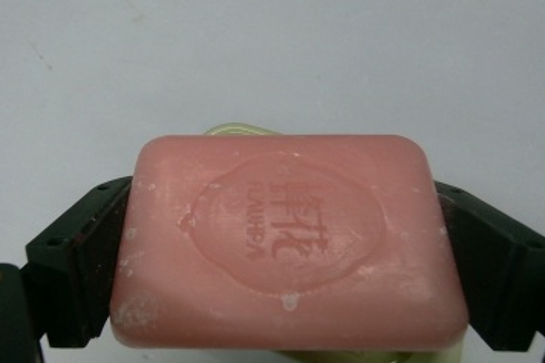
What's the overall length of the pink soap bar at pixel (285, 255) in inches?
2.9 inches

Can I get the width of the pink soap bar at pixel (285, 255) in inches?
1.9 inches

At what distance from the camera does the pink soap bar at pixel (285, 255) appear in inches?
2.8 inches

